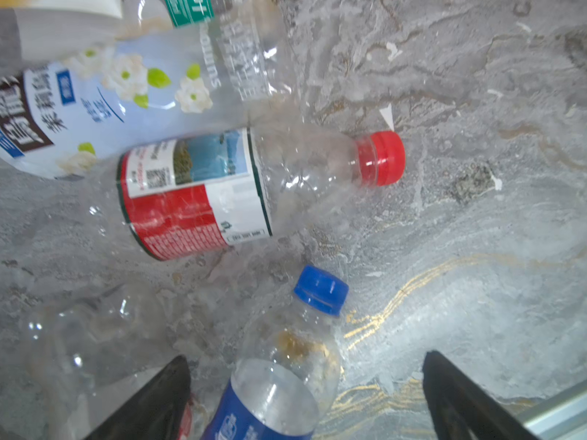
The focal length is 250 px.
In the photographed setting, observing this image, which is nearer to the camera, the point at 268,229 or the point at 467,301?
the point at 268,229

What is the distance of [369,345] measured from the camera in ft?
0.567

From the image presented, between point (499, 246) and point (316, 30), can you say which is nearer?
point (499, 246)

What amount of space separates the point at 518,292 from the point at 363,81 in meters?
0.185

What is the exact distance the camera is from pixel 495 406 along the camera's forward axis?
2.46 inches

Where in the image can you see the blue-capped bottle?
(285, 362)

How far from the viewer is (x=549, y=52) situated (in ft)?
0.596

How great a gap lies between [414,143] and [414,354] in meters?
0.145

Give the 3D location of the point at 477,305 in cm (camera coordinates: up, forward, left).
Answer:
(-5.8, 17.0, -13.4)

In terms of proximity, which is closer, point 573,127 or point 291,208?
point 291,208

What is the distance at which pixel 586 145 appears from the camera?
17.4 centimetres

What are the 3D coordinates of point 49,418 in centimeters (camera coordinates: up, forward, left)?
(-13.6, 18.6, 17.8)

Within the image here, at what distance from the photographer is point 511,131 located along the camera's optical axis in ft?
0.586

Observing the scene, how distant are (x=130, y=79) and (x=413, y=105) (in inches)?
7.21

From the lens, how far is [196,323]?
18.3 cm

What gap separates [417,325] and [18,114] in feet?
0.867

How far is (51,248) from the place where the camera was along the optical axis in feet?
0.643

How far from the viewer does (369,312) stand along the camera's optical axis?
175mm
